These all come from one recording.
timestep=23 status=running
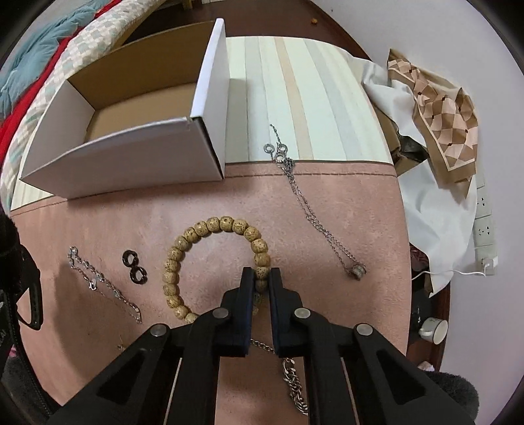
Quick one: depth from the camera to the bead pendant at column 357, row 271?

12.7 centimetres or so.

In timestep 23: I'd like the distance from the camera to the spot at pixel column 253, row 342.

12.0 centimetres.

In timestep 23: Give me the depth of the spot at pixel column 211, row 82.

8.3 centimetres, roughly.

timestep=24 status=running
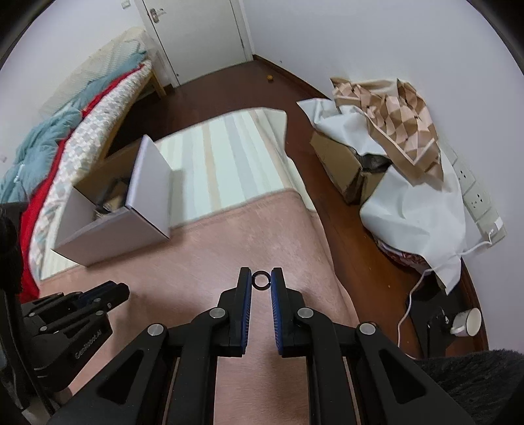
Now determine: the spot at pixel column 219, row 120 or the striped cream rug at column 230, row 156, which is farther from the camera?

The spot at pixel column 219, row 120 is deeper.

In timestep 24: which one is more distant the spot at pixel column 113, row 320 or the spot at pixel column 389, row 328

I think the spot at pixel column 389, row 328.

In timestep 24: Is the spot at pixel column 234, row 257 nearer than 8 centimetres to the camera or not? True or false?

False.

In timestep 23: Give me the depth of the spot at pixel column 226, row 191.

Somewhere near 13.9 centimetres.

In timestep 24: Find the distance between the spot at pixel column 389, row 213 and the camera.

Around 49.3 centimetres.

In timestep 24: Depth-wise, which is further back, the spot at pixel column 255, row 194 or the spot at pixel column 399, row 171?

Farther: the spot at pixel column 399, row 171

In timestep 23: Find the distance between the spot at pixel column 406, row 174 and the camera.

45.9 centimetres from the camera.

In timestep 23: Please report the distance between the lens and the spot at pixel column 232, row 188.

Roughly 14.0 centimetres from the viewpoint.

